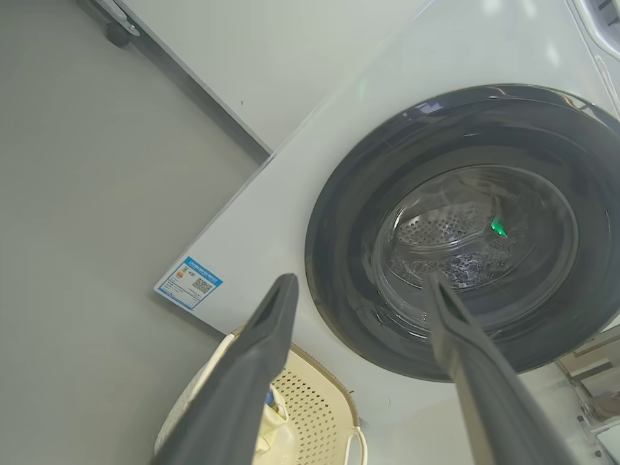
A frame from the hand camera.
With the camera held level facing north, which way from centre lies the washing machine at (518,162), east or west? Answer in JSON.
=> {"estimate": "east"}
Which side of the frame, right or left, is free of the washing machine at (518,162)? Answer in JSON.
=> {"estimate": "left"}
